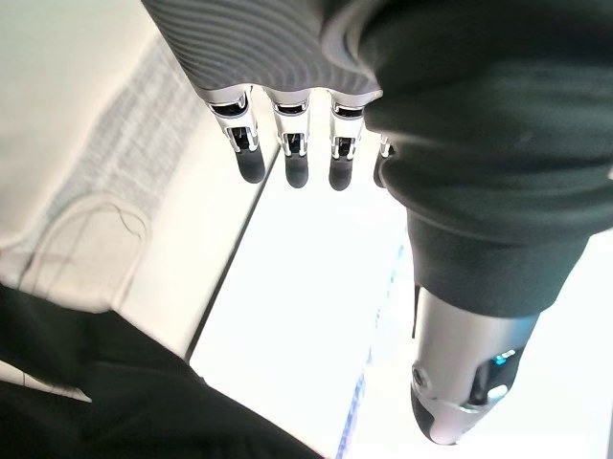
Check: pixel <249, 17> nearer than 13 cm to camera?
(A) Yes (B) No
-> (A)
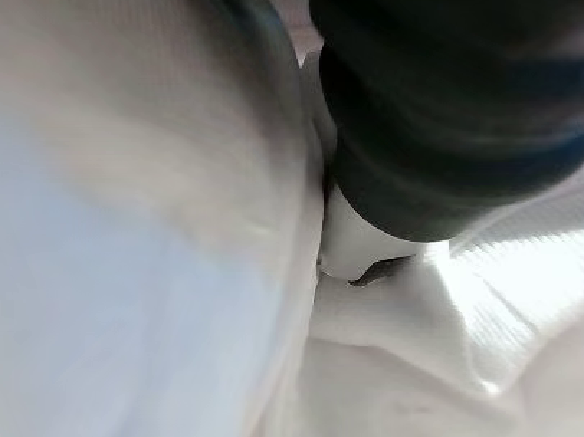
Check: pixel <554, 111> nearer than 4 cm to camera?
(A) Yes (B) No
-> (B)
